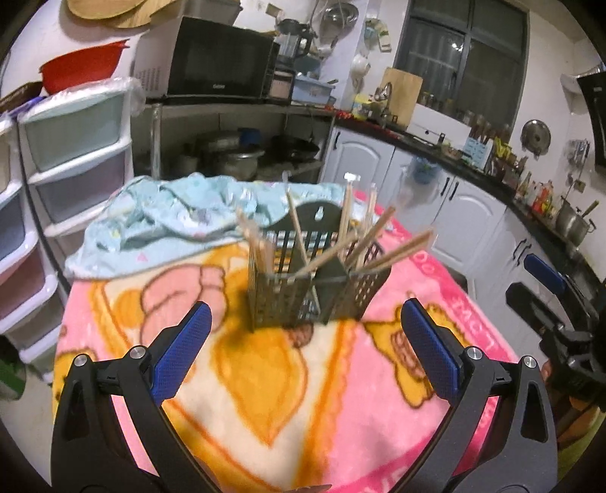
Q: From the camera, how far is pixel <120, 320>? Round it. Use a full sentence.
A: The z-distance from the camera to pixel <120, 320> is 10 inches.
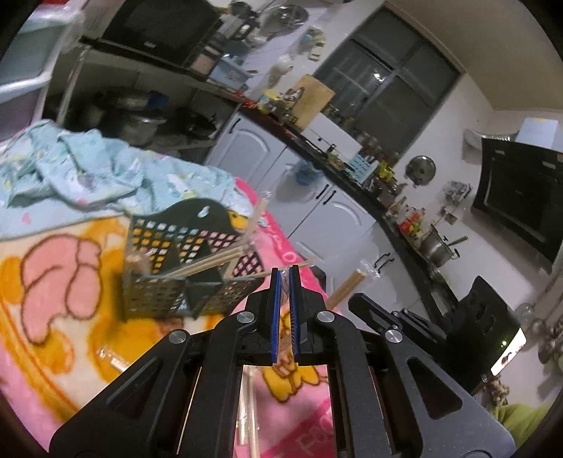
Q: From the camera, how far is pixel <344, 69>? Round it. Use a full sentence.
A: The z-distance from the camera to pixel <344, 69> is 67 inches.
